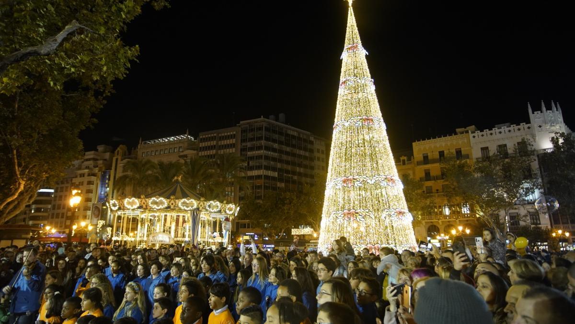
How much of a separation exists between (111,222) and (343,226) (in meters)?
27.3

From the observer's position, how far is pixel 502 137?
130ft

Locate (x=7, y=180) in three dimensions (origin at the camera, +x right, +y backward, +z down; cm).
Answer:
(-1417, -1723, 95)

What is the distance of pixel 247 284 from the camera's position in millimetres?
6621

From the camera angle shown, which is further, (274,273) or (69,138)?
(69,138)

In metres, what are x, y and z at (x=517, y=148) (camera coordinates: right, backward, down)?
(22.78, -33.66, -1.38)

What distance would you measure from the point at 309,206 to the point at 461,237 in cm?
3399

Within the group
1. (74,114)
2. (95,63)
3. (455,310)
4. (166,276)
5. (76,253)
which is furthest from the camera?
(74,114)

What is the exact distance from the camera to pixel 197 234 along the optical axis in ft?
78.4

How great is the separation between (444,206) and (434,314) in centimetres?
4639

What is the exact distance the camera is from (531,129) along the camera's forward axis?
37.6 m

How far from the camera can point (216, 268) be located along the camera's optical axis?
776 centimetres

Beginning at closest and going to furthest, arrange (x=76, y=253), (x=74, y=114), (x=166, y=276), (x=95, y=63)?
(x=166, y=276) < (x=95, y=63) < (x=76, y=253) < (x=74, y=114)

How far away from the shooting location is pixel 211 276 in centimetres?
745

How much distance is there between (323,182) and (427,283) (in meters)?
40.8

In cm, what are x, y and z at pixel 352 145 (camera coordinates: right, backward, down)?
(336, -1761, -87)

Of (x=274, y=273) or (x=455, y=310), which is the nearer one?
(x=455, y=310)

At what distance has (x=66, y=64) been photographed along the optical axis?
9.10m

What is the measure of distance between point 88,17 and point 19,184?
11738 millimetres

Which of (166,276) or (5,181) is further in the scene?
(5,181)

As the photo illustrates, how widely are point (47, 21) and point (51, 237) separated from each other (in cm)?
3948

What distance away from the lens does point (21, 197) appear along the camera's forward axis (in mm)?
18453

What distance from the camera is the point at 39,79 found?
49.2 ft
